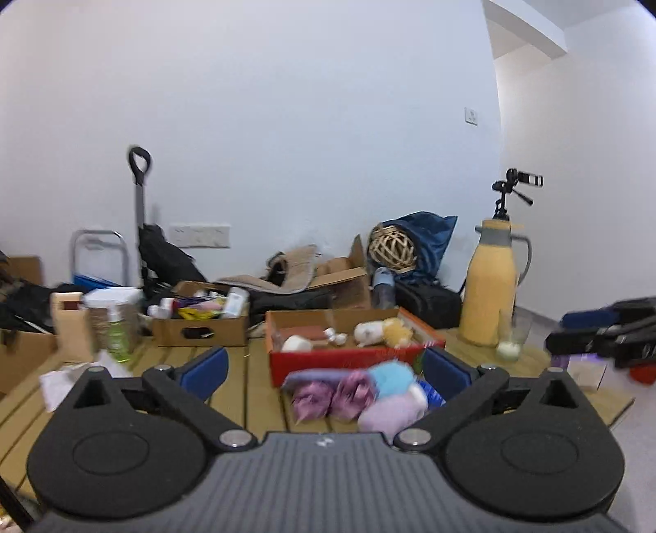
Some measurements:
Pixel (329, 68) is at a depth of 1.147 m.
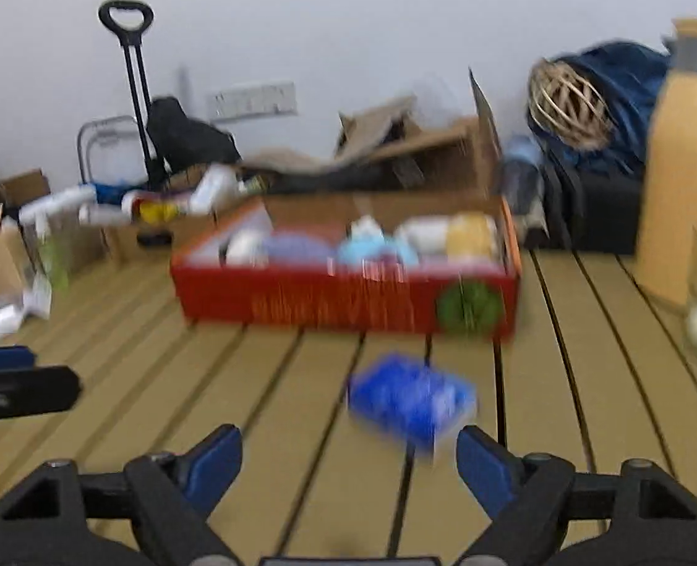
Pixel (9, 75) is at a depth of 1.209 m.
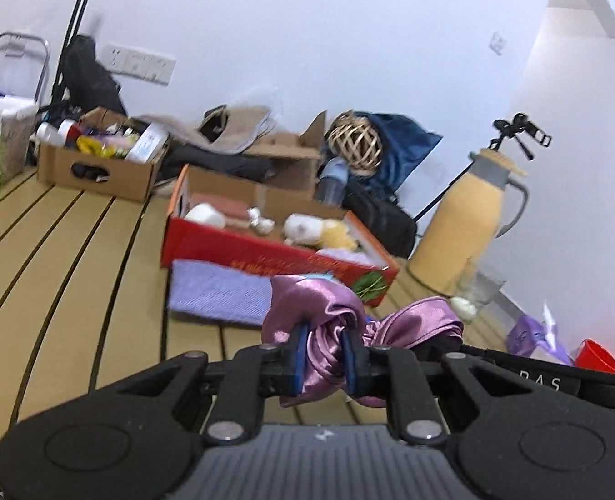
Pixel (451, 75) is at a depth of 1.177 m.
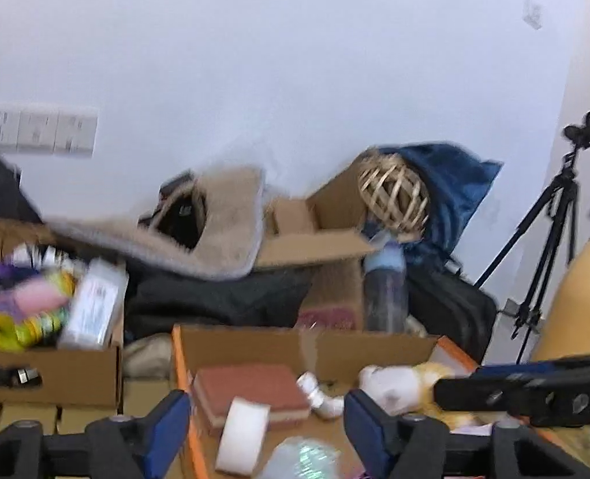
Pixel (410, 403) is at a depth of 0.422 m.
